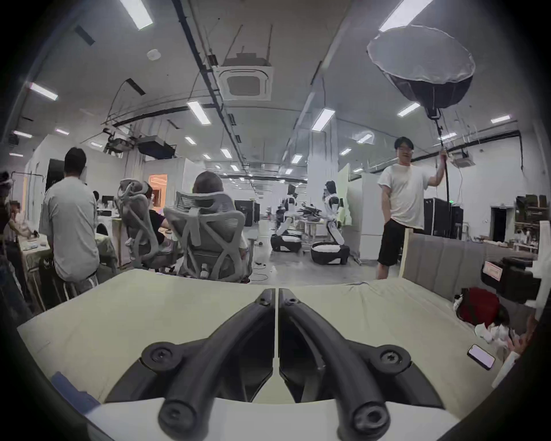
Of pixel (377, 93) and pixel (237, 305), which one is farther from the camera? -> pixel (377, 93)
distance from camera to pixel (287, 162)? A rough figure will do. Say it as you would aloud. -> seven hundred twenty-nine centimetres
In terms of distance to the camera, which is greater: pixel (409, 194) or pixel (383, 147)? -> pixel (383, 147)
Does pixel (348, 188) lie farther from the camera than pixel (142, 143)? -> no
